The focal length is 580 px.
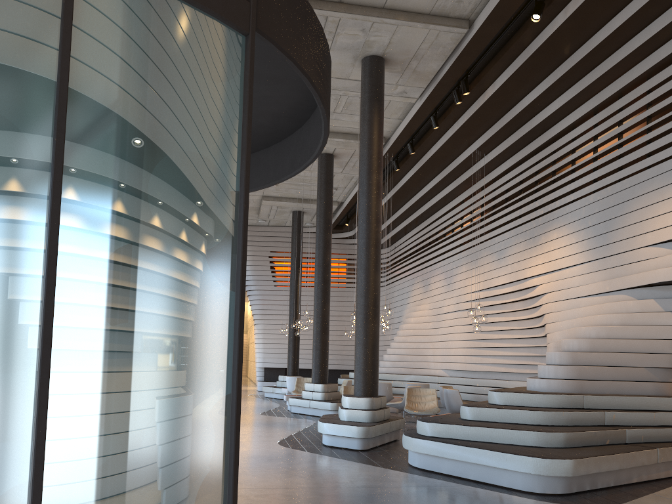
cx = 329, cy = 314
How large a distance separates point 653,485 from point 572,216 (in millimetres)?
4784

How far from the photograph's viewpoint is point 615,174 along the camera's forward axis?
27.7 ft

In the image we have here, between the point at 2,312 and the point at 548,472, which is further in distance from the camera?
the point at 548,472

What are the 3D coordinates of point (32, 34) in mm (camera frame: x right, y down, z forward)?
(-816, -770, 1590)

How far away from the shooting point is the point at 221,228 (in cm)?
195

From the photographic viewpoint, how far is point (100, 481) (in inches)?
64.1

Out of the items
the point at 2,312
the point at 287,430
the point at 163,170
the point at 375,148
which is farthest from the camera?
the point at 287,430

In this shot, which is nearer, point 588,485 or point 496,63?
point 588,485

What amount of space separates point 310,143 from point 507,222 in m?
9.22

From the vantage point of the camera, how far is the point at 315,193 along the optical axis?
17.1 metres

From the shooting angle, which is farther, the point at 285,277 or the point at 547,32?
the point at 285,277

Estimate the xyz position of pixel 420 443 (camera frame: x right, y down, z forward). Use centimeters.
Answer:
(105, 149, 667)

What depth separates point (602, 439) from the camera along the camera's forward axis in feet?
21.1

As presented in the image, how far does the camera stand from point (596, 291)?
28.6 ft

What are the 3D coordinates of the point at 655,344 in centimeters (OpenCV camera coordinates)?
(417, 39, 739)

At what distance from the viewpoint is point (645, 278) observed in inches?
300

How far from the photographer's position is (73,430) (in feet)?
5.23

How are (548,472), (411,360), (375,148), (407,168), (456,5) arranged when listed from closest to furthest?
(548,472)
(456,5)
(375,148)
(407,168)
(411,360)

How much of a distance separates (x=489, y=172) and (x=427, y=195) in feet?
8.86

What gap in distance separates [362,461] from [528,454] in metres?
2.24

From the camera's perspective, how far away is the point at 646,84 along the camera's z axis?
7960 mm

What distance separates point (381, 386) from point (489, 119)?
6085 mm

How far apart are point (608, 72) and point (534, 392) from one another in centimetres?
471
